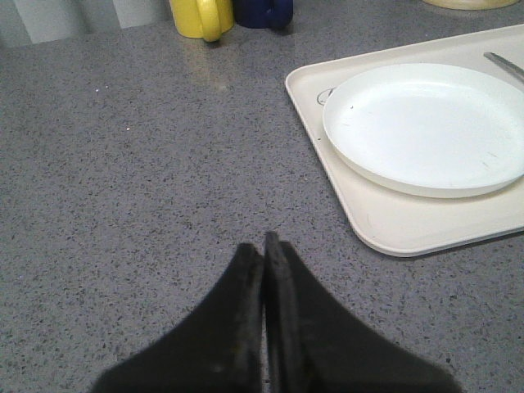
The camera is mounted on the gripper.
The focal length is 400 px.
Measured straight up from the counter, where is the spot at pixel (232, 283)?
About 0.157 m
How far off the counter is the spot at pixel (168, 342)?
About 0.172 m
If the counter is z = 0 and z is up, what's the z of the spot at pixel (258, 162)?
About 0.000 m
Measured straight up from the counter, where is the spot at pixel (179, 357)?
About 0.176 m
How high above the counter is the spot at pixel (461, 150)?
About 0.000 m
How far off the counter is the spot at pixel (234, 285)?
About 0.158 m
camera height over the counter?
About 0.238 m
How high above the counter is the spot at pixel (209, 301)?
About 0.162 m
